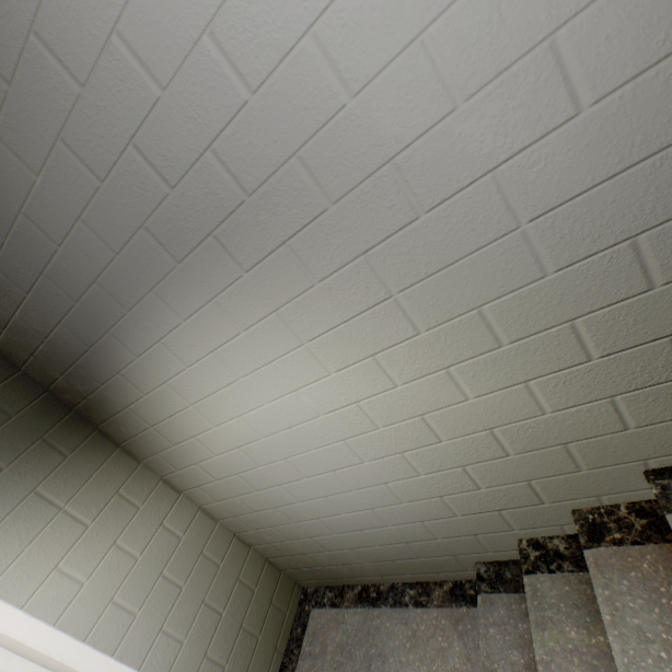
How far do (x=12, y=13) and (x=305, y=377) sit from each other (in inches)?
53.3

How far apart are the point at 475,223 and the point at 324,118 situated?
48 cm

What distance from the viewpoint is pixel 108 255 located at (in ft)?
4.35

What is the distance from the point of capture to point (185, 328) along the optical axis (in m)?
1.45

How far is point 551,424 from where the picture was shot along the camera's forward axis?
125cm

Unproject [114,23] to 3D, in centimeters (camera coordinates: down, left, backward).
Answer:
(-79, 56, -88)

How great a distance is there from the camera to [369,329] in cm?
122

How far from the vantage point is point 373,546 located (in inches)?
82.3

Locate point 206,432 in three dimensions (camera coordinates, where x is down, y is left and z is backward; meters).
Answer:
(0.50, 0.68, -1.85)

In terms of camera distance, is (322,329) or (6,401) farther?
(6,401)

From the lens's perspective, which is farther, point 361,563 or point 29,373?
point 361,563

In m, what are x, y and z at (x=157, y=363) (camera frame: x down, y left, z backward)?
(0.13, 0.82, -1.62)

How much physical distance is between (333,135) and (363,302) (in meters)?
0.49

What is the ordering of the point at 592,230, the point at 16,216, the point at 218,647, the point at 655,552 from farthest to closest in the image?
the point at 218,647, the point at 16,216, the point at 655,552, the point at 592,230

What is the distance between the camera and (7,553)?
1.65 metres

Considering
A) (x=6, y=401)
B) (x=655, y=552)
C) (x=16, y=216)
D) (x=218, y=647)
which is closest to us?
(x=655, y=552)

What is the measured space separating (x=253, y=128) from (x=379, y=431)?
46.9 inches

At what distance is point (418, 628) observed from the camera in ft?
6.57

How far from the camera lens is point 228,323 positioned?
1.37 m

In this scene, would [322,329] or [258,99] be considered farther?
[322,329]

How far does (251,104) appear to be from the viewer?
0.91m

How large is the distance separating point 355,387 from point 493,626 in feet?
4.43

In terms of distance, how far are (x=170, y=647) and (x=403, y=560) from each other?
4.50 feet
